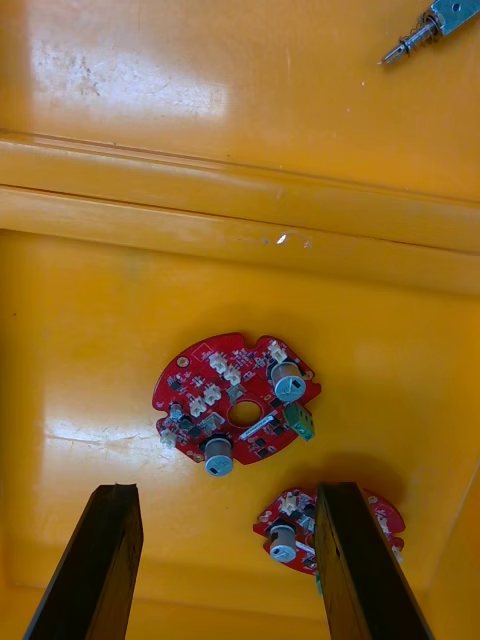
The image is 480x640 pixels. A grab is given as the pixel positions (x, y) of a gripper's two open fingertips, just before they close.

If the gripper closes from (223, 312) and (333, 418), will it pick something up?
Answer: Yes

